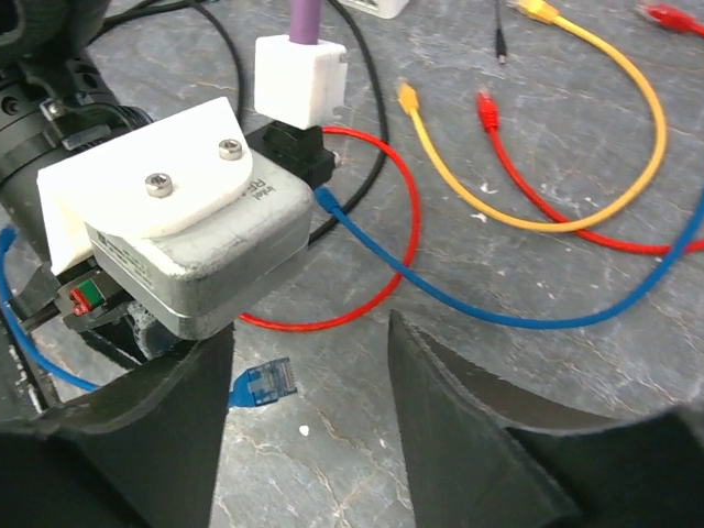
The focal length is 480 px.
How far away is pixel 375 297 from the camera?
1.141 feet

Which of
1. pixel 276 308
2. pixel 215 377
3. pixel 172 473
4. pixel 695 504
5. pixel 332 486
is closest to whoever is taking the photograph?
pixel 695 504

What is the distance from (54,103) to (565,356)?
315mm

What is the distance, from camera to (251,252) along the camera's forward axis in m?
0.100

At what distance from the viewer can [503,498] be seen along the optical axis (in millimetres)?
62

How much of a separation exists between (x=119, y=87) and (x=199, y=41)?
0.326ft

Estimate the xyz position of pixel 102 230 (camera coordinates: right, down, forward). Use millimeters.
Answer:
(-50, -7, 91)

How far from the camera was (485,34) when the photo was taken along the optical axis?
42.5cm

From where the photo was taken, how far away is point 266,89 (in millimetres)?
114

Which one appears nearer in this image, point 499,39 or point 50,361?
point 50,361

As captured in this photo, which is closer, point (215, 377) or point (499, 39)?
point (215, 377)

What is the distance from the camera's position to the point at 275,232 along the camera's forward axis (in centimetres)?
10.3

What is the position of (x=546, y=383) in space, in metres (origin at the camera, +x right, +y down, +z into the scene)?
(0.125, 0.078, 0.318)

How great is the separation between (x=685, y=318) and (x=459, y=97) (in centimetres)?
23.2

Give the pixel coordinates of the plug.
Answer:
[266, 383]

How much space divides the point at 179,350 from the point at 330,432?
0.806 ft

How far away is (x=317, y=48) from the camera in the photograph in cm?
10.7

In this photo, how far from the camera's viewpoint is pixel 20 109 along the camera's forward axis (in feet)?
0.486
